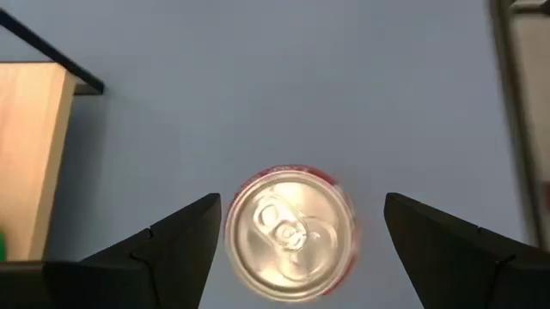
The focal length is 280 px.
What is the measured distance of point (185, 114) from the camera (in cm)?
27.7

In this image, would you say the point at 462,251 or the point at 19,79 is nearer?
the point at 462,251

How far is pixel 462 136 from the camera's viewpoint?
10.24 inches

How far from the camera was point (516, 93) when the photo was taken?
0.879 ft

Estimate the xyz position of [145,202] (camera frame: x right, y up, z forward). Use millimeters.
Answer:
(-122, -43, 256)

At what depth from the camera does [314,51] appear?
0.953 feet

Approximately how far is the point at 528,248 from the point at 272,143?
0.709 feet

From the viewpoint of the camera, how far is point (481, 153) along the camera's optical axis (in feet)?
0.836

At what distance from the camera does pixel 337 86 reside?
0.918ft

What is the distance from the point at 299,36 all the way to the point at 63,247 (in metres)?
0.306

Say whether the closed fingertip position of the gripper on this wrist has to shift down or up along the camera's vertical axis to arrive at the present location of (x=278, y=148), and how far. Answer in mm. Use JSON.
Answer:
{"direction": "up", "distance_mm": 27}

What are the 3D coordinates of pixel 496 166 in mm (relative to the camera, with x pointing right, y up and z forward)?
(200, -9, 251)

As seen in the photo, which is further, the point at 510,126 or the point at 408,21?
the point at 408,21

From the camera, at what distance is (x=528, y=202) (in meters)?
0.242

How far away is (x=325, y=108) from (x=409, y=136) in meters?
0.084

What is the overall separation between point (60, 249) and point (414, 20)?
414mm

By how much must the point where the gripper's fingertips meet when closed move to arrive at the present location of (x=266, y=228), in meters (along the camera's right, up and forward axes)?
(-0.015, -0.015, 0.021)

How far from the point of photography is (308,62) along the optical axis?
288mm

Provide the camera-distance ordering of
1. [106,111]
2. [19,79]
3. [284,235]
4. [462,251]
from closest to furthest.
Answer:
1. [462,251]
2. [284,235]
3. [19,79]
4. [106,111]

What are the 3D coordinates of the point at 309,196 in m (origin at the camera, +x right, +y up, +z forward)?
(0.015, -0.019, 0.133)

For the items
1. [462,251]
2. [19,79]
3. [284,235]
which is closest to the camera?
[462,251]

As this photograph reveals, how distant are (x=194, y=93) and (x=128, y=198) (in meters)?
0.119

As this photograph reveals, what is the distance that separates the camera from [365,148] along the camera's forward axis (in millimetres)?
262

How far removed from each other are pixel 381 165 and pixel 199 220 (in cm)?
21.2

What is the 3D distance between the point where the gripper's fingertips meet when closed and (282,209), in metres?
0.025

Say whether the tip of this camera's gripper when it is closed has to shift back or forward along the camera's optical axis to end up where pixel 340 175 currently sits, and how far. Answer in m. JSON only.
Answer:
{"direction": "forward", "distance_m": 0.148}

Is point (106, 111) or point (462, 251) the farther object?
point (106, 111)
